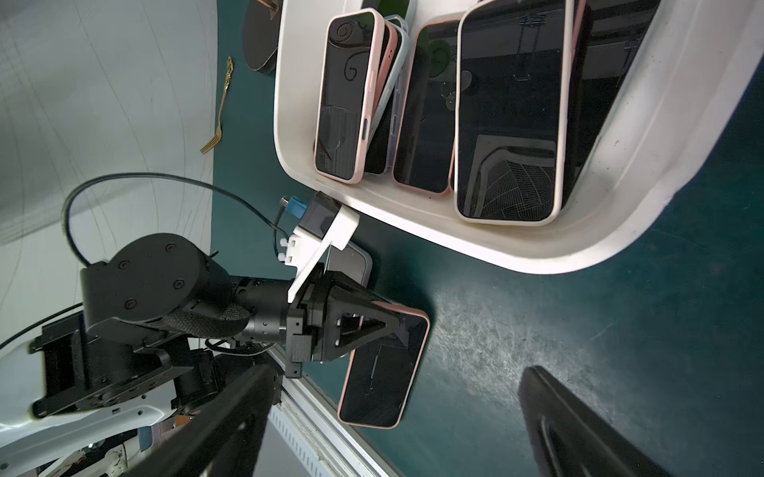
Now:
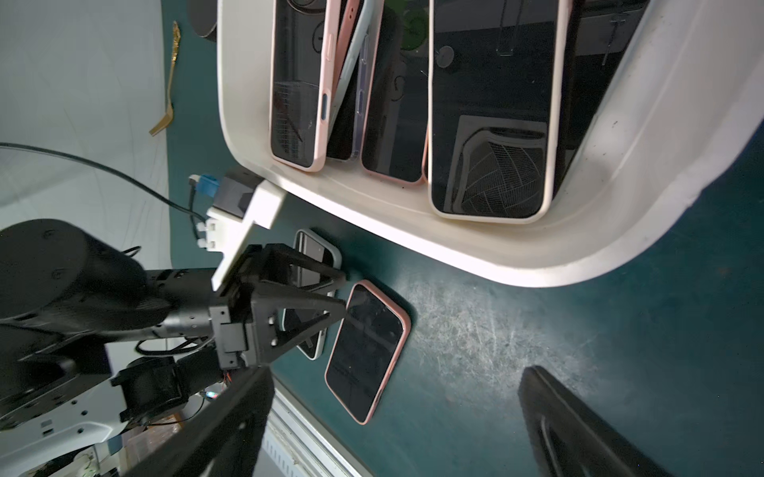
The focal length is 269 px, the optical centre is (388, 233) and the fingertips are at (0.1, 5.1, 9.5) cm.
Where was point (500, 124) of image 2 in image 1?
[516, 143]
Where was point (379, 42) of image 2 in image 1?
[411, 75]
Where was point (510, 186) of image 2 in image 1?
[526, 197]
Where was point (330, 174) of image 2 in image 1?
[366, 186]
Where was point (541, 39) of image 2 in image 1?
[553, 65]
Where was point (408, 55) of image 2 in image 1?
[429, 81]
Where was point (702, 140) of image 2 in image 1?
[674, 156]
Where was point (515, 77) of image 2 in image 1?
[529, 100]
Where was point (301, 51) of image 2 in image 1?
[332, 79]
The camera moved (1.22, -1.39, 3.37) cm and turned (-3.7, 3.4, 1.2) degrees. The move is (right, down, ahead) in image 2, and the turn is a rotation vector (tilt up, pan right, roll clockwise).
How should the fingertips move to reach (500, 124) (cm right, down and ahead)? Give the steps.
Same point in image 1: (516, 143)
Lens distortion: small
With the camera's turn undone = (516, 143) rotated by (3.7, -3.4, -1.2) degrees = (498, 123)
Disparity in x = 498 − 500 = -2 px, too small to triangulate
Estimated depth ≈ 15.6 cm
Right of the camera ≈ 6.5 cm
Down from the camera ≈ -5.9 cm
Offset = (right, down, depth) − fingertips = (6.5, -5.9, 15.6) − (0.1, 5.1, 9.5) = (6.4, -11.0, 6.1) cm
Would closing now pinch that exact spot? no
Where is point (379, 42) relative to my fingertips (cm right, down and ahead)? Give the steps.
Same point in image 1: (411, 75)
Lens distortion: small, but non-square pixels can throw off triangulation
Estimated depth ≈ 24.1 cm
Right of the camera ≈ -0.9 cm
Down from the camera ≈ -16.0 cm
Offset = (right, down, depth) − fingertips = (-0.9, -16.0, 24.1) − (0.1, 5.1, 9.5) = (-1.0, -21.1, 14.6) cm
Would closing now pinch that exact spot? no
